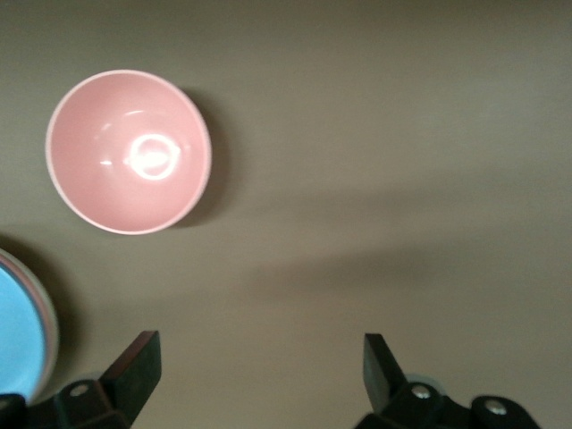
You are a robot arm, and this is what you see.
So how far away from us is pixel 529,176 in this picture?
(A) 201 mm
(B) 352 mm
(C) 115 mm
B
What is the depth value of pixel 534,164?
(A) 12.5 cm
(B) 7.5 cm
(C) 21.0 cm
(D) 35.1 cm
D
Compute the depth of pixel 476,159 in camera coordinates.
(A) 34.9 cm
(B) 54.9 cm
A
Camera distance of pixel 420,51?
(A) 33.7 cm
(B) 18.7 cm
A
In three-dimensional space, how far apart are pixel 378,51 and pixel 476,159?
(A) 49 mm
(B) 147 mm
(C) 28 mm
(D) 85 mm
B
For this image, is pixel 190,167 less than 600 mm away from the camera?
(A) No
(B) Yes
B
